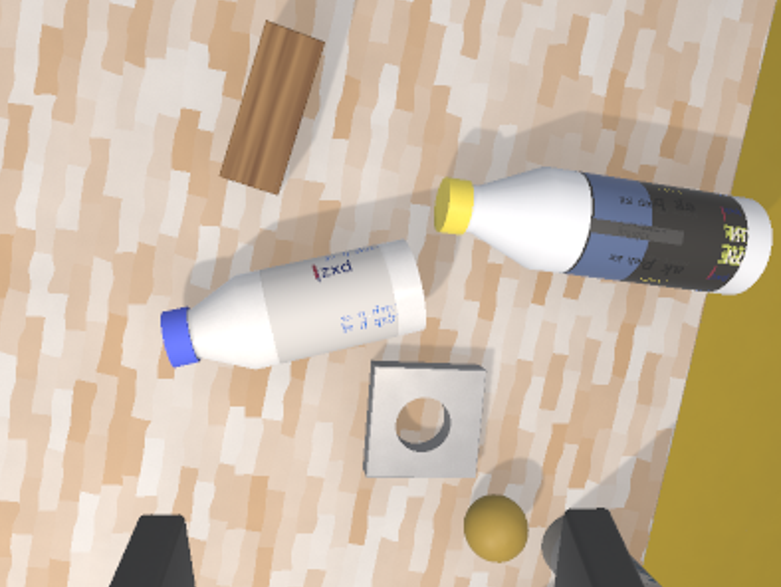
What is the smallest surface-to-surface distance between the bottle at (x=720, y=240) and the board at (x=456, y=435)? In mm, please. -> around 65 millimetres
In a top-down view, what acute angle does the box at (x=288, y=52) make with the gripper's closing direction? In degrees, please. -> around 71°
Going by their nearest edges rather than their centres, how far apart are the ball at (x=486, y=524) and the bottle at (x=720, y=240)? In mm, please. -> around 138 millimetres
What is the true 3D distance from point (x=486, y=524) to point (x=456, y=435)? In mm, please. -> around 53 millimetres
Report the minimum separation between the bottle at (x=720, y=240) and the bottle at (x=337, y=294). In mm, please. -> around 19 millimetres
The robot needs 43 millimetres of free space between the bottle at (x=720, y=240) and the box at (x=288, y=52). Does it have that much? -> yes
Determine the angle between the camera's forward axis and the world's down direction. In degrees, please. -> around 13°
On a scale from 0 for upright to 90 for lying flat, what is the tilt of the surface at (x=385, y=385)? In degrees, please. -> around 89°
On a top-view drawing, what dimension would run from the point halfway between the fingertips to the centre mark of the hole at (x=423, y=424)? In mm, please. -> around 100 millimetres
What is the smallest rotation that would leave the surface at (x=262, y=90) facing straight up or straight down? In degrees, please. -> around 0°
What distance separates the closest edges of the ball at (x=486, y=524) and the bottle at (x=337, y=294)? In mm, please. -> around 114 millimetres
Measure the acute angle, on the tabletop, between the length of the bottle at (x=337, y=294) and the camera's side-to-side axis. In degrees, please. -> around 11°
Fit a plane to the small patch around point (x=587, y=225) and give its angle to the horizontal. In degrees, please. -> around 1°
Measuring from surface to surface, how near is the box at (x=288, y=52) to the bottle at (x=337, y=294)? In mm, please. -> around 36 millimetres
